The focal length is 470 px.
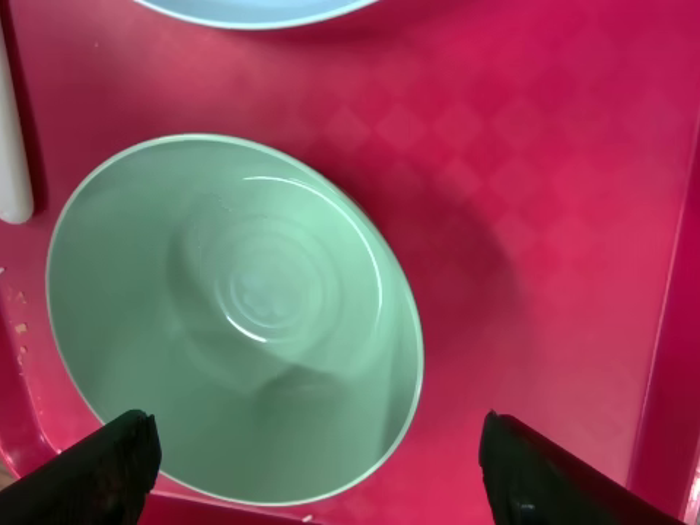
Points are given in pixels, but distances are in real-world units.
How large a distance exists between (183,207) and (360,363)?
0.087 m

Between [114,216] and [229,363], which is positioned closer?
[114,216]

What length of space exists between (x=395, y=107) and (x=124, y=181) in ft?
0.285

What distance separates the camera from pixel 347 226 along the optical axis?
16.6 cm

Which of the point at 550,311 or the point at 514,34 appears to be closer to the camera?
the point at 514,34

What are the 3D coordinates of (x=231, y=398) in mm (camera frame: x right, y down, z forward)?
(-48, 55, 187)

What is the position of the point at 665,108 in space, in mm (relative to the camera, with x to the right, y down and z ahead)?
(88, -43, 138)

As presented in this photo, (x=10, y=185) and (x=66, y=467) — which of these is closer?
(x=66, y=467)

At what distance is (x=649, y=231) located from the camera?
149mm

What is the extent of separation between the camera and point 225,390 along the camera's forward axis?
0.189 meters

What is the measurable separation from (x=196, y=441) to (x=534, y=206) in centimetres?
14.2

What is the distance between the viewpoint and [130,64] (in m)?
0.163

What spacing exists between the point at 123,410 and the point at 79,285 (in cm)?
4.7

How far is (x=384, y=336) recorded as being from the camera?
16.9 cm

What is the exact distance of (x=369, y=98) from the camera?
0.152 m

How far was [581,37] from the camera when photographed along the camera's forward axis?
5.34 inches

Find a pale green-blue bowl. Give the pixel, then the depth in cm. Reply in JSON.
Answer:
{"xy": [235, 315], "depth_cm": 18.8}

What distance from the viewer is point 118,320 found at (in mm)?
167
